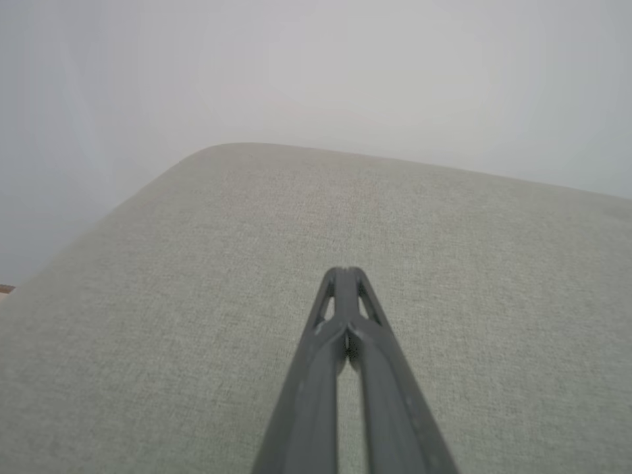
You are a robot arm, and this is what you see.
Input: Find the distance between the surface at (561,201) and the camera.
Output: 14.4 inches.
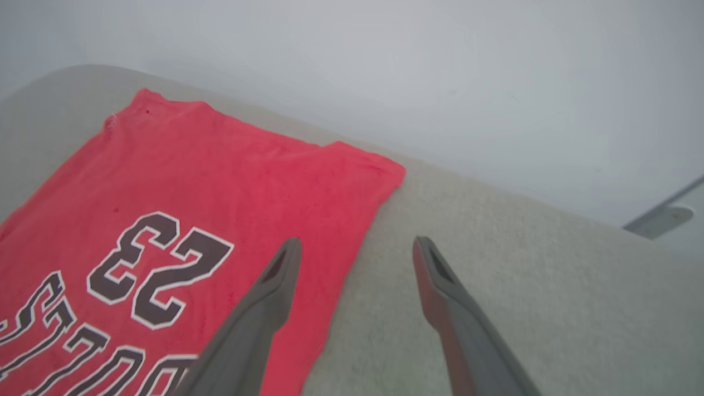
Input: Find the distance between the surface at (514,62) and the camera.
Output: 12.5 inches.
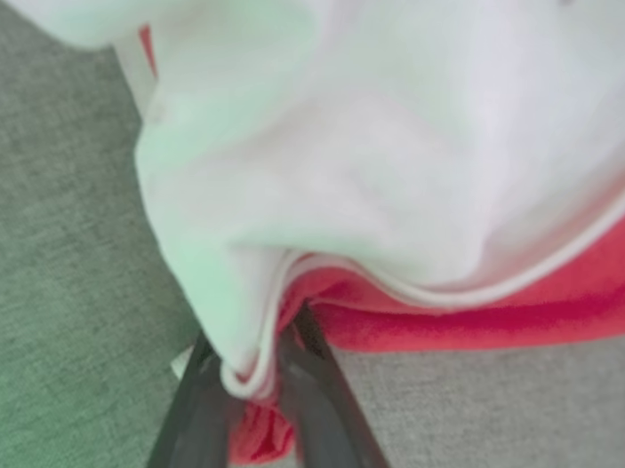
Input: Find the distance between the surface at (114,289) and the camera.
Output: 3.1 inches.
